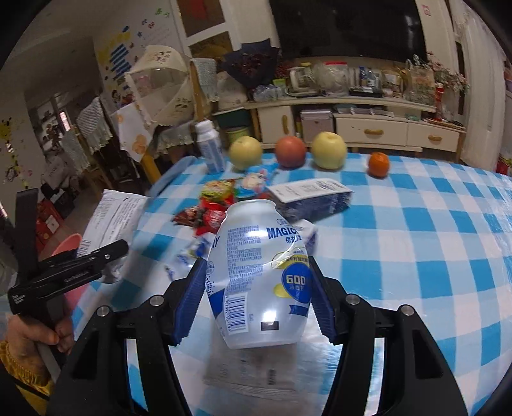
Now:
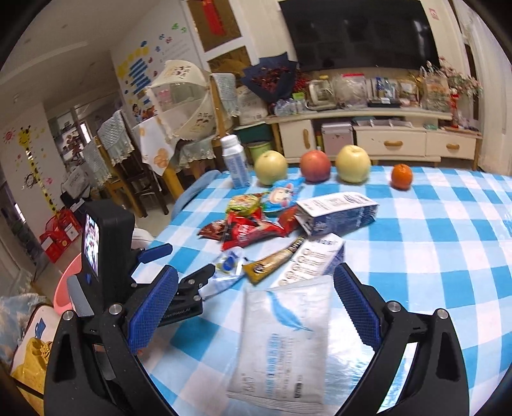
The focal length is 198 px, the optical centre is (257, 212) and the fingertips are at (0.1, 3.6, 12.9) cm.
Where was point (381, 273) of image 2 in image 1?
[354, 261]
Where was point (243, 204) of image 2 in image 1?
[215, 189]
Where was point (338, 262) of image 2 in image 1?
[307, 249]
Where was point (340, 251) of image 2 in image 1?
[312, 237]
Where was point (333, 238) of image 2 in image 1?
[305, 224]
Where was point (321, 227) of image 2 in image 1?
[293, 213]
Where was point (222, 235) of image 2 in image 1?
[195, 221]
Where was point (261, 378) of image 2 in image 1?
[234, 365]
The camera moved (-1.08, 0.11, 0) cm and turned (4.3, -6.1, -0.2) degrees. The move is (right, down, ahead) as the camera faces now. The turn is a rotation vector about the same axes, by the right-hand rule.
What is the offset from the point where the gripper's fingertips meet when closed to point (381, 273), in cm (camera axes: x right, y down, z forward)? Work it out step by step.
Match in image 1: (354, 261)
Lens distortion: too large to triangulate
Estimated depth: about 20.8 cm
Right of the camera: about 15.9 cm
Down from the camera: about 7.9 cm
Offset = (right, down, depth) - fingertips = (15.9, 7.9, 20.8) - (0.1, 3.6, 12.9) = (15.8, 4.3, 7.9) cm
Is that point where the fingertips would close? no
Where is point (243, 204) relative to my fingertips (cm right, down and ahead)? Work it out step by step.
Match in image 1: (215, 189)
Lens distortion: small
Without the rotation = (215, 189) rotated by (-4.3, 6.1, 0.2) degrees = (237, 204)
Shift in x = 237 - 243 = -6 px, too small to triangulate
Estimated depth: about 37.5 cm
Right of the camera = (x - centre x) * depth / focal length = (243 - 257) * 37.5 / 198 = -2.7 cm
Down from the camera = (y - centre y) * depth / focal length = (204 - 212) * 37.5 / 198 = -1.5 cm
Offset = (right, down, depth) - fingertips = (-2.7, -1.5, 37.5) - (0.1, 3.6, 12.9) = (-2.8, -5.1, 24.6) cm
Is that point where the fingertips would close? no
